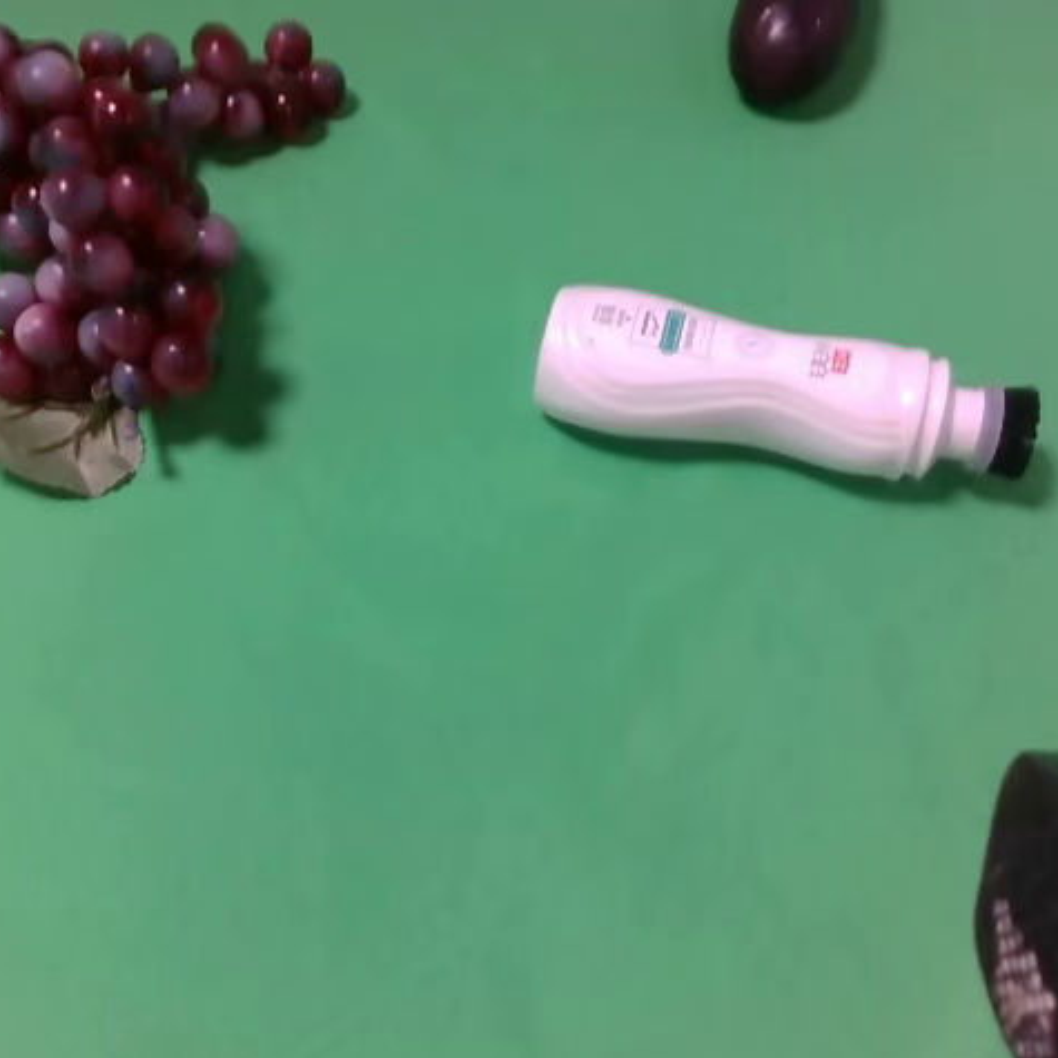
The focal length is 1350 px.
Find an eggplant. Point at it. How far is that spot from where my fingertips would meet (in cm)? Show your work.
Where the fingertips would meet: pixel (449, 872), depth ≈ 12.4 cm
Eggplant: pixel (791, 41), depth ≈ 42.5 cm
Forward = object depth − fingertip depth = 42.5 − 12.4 = 30.1 cm
Right of the fingertips ≈ 11.5 cm
Down from the fingertips ≈ -18.7 cm
Total distance = √(forward² + right² + down²) = √(30.1² + 11.5² + (-18.7)²) = 37.3 cm
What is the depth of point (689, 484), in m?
0.385
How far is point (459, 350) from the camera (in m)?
0.402
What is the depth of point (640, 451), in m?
0.388
